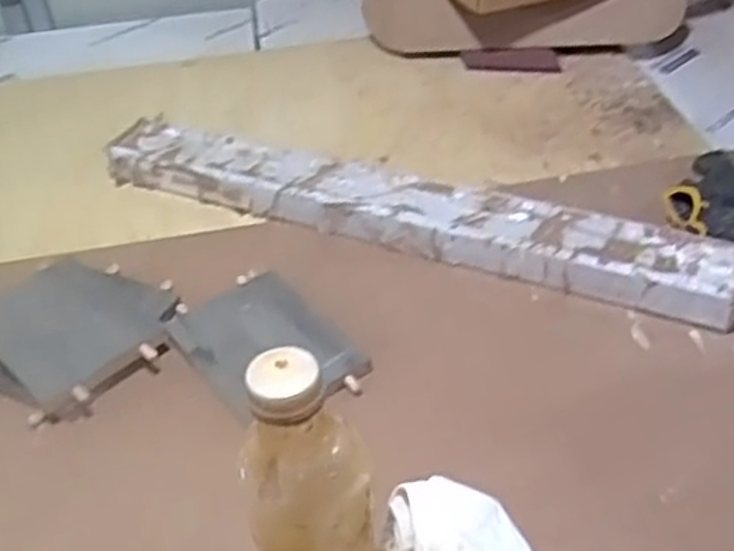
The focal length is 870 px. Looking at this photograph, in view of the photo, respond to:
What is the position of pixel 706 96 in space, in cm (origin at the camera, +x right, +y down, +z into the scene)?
(45.3, -23.9, 116.5)

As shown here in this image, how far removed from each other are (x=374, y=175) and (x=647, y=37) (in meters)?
0.537

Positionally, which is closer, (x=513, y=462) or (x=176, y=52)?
(x=513, y=462)

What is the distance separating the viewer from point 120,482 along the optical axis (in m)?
0.662

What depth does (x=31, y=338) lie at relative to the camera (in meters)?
0.752

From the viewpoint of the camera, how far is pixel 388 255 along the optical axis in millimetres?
856

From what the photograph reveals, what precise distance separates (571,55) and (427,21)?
0.205m

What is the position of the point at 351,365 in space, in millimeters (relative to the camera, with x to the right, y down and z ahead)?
(-13, 75, 729)

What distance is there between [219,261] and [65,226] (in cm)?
19.8

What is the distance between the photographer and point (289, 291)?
81.5cm

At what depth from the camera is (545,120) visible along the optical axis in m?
1.059

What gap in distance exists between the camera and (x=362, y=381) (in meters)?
0.723

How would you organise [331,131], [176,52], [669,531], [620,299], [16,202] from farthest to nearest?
[176,52] → [331,131] → [16,202] → [620,299] → [669,531]

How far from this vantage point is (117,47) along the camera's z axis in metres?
1.326

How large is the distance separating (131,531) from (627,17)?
935mm

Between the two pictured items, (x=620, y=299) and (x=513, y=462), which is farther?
(x=620, y=299)

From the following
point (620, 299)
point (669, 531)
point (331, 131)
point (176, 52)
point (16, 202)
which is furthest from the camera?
point (176, 52)

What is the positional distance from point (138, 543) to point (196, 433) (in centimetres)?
9.6

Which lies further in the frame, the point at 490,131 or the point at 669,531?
the point at 490,131

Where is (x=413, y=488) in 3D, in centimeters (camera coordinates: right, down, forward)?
(2.9, 13.1, 53.8)

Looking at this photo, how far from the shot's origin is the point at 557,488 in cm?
65.4

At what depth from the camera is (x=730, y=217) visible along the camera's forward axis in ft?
2.798

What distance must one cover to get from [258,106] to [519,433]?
641mm
